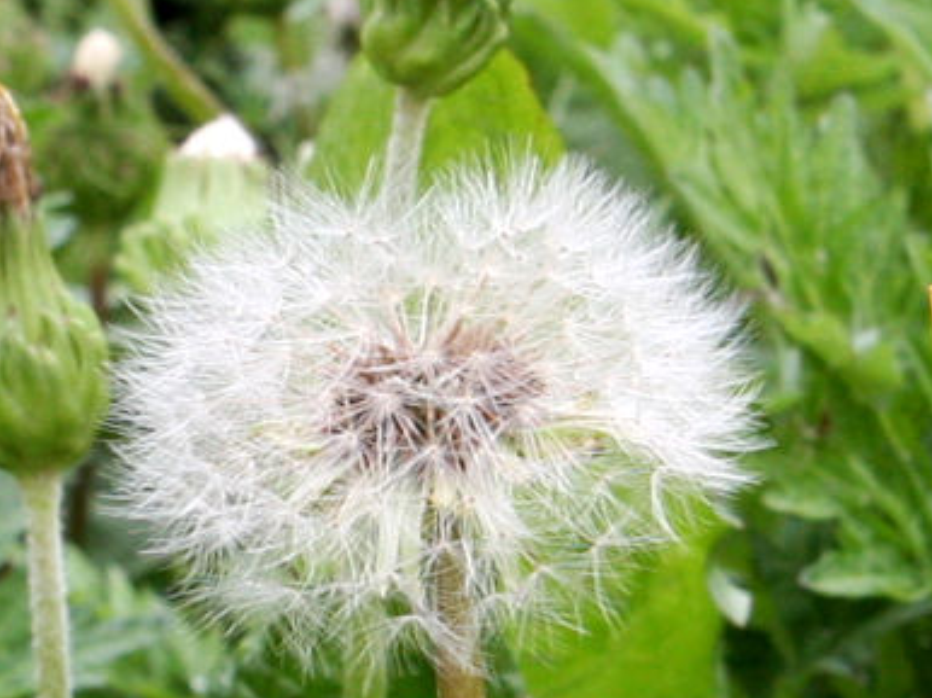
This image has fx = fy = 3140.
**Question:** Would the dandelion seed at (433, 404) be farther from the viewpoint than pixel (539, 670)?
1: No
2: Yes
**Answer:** 1

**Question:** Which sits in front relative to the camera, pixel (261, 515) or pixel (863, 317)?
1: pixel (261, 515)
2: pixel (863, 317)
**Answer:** 1

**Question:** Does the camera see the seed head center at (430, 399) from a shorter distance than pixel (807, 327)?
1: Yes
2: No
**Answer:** 1

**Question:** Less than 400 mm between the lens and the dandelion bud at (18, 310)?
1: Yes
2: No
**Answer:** 1

